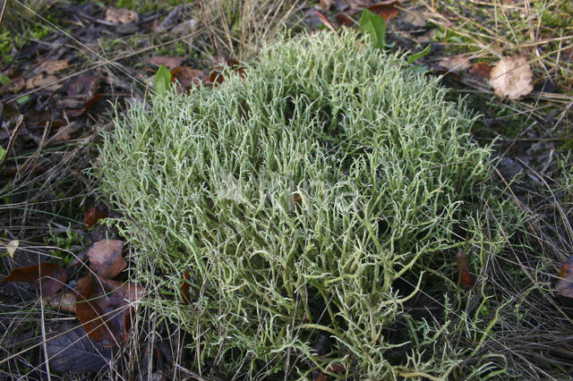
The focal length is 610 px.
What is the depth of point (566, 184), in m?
0.433
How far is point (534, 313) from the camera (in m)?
0.363
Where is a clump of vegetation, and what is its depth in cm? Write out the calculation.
Location: (309, 214)
Opposite edges: (101, 153), (484, 264)
Size in the image = √((484 − 101)² + (264 − 153)²) = 399 px
True size ≈ 24.4 cm
Depth = focal length × true size / size in the image = 610 × 24.4 / 399 = 37.3 cm
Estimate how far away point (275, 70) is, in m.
0.463
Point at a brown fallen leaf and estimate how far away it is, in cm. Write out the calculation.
Location: (106, 308)
Opposite edges: (100, 276), (112, 345)
Size in the image = √((112 − 100)² + (345 − 276)²) = 70 px
True size ≈ 4.3 cm
Depth = focal length × true size / size in the image = 610 × 4.3 / 70 = 37.5 cm
